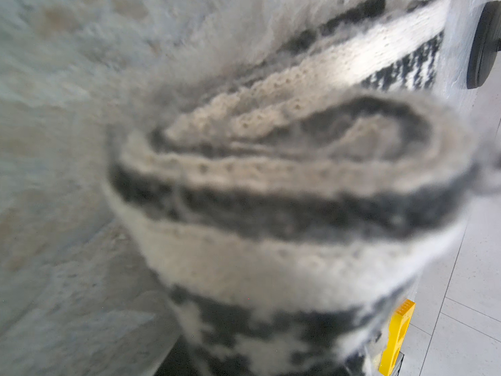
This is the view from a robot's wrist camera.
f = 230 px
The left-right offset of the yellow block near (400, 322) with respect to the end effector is 24.3 centimeters to the right.
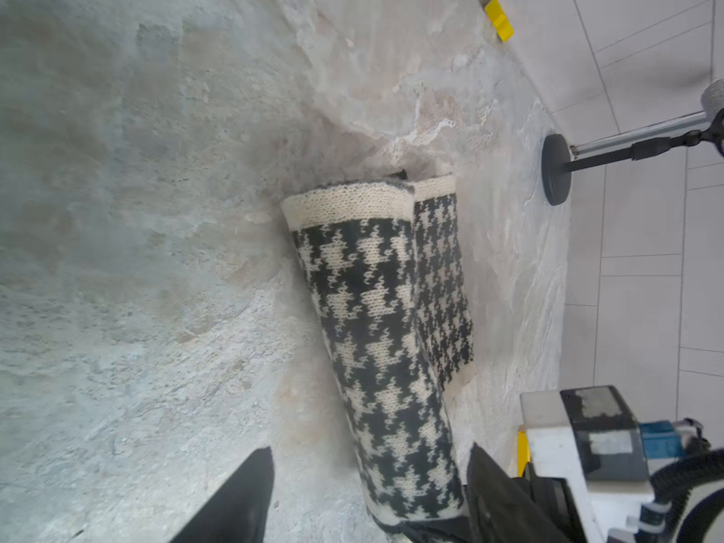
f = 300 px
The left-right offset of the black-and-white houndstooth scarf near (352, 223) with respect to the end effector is 1.2 centimeters to the left.
